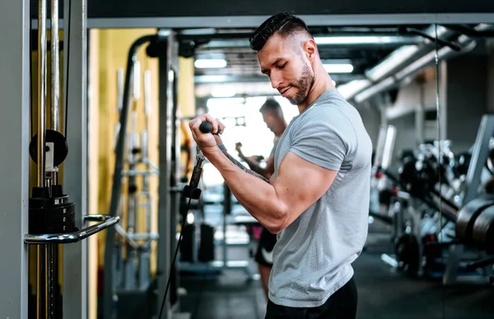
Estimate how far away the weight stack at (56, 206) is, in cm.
125.0
